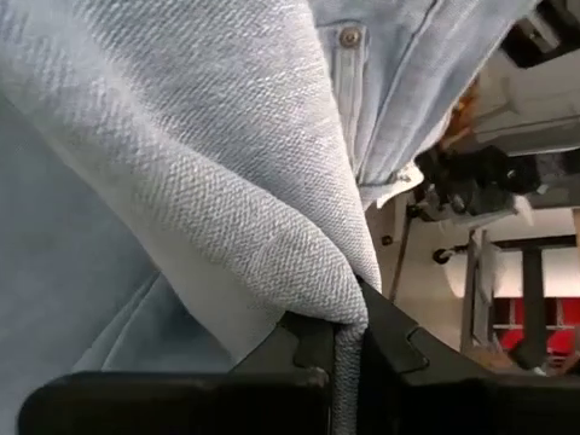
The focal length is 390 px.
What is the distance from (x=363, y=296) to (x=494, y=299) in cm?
299.9

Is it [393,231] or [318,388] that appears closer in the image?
[318,388]

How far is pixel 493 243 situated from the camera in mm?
2731

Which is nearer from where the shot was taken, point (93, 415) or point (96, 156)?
point (93, 415)

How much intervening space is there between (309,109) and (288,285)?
44mm

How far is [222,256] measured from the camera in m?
0.084

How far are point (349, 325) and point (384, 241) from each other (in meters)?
2.379

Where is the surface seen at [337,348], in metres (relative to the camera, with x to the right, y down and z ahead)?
(0.009, 0.026, 0.076)

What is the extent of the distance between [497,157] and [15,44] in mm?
667

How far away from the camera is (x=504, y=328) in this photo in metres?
2.974

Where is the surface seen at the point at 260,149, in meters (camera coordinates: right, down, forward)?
(-0.007, -0.016, 0.093)

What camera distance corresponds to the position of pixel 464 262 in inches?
117.29

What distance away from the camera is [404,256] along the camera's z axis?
2600 millimetres

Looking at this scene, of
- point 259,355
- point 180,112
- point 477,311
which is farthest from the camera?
point 477,311

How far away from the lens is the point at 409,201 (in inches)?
104.13

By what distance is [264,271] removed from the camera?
0.272 ft

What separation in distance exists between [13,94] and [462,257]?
126.68 inches

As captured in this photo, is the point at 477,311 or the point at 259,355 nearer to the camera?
the point at 259,355

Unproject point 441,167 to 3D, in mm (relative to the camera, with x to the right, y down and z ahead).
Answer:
(252, -83, 649)

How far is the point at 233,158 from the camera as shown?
0.304ft

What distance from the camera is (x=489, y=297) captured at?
8.227 feet

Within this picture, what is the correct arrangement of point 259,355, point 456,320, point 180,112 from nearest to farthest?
point 259,355 < point 180,112 < point 456,320

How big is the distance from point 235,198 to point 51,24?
0.160 feet
